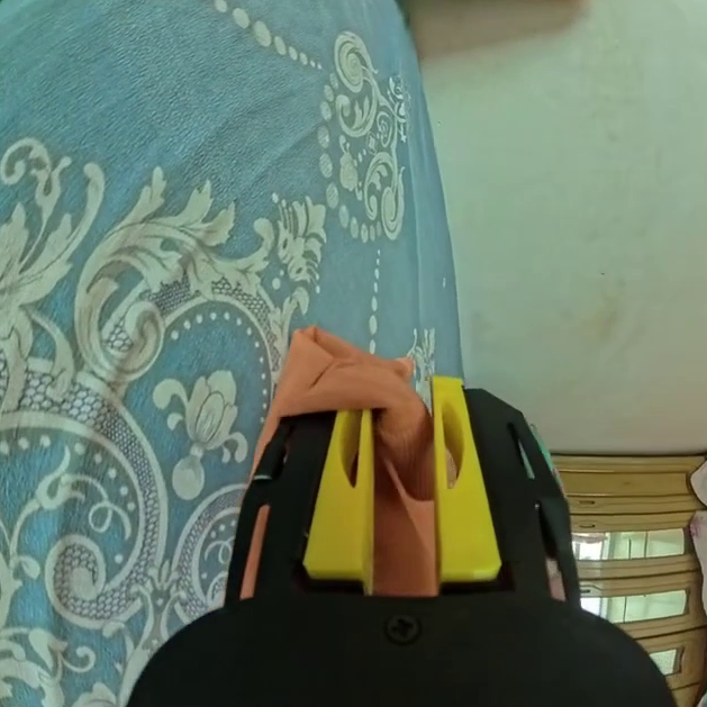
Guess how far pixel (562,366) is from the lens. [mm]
The camera is 1147 millimetres from pixel (562,366).
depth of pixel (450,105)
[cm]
Looks like 56.0 centimetres.
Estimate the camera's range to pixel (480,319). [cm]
About 108.2 centimetres.
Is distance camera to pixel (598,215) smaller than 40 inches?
yes
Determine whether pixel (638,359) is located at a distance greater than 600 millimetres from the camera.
yes
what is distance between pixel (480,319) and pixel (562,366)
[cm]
It's about 46.3 centimetres.
